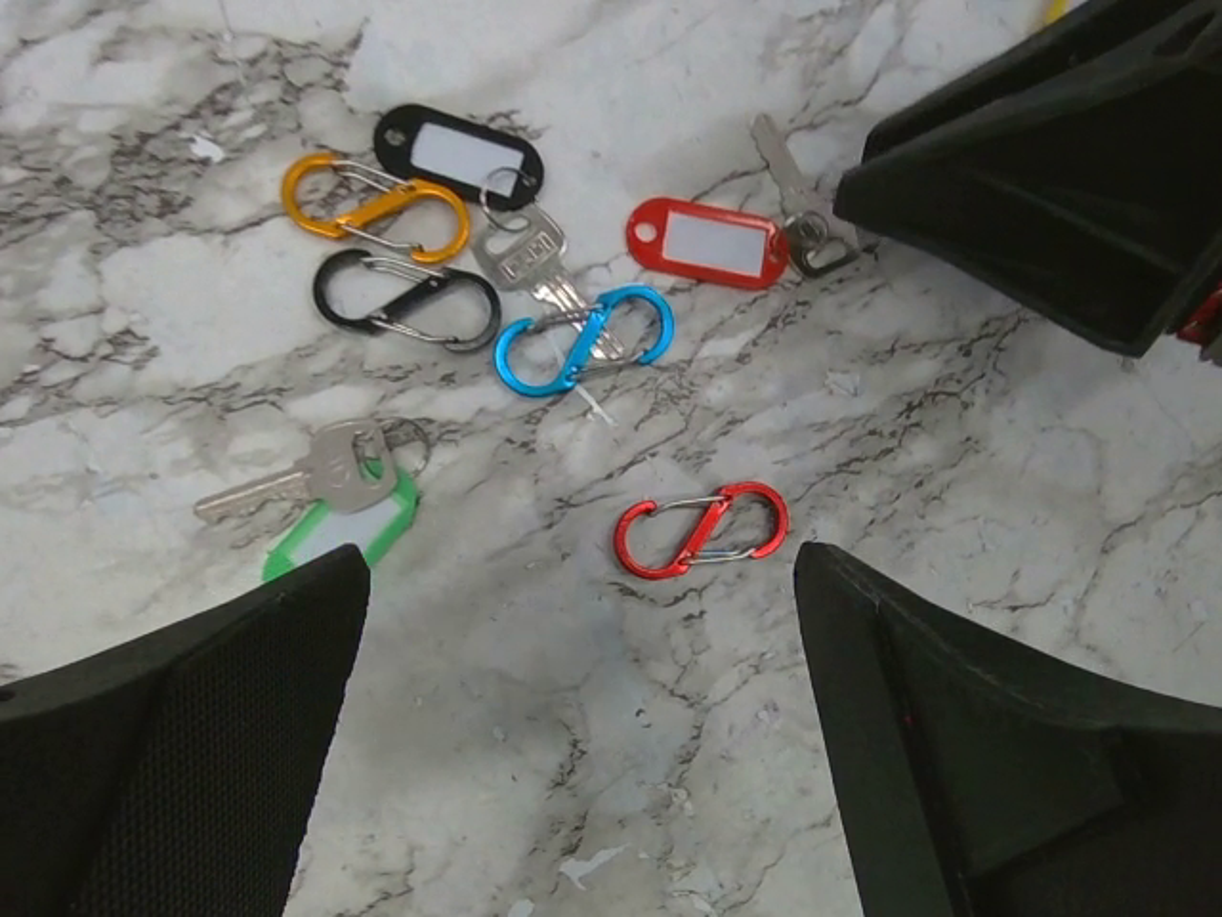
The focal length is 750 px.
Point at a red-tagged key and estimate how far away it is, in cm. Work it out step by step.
Pixel: (676, 237)
Edge pixels: (627, 227), (788, 259)
Apparent size = sqrt((788 - 627)**2 + (259 - 227)**2) = 164 px
Physical size ~ 4.9 cm
Depth = focal length * physical size / apparent size = 750 * 4.9 / 164 = 22.4 cm
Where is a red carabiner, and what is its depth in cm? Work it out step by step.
Pixel: (694, 553)
Edge pixels: (615, 548), (787, 514)
Apparent size = sqrt((787 - 615)**2 + (548 - 514)**2) = 175 px
Physical size ~ 5.1 cm
Depth = focal length * physical size / apparent size = 750 * 5.1 / 175 = 21.9 cm
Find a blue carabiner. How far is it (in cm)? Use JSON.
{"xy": [579, 358], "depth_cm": 20.9}
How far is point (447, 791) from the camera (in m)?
0.203
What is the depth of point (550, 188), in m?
0.217
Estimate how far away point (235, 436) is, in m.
0.200
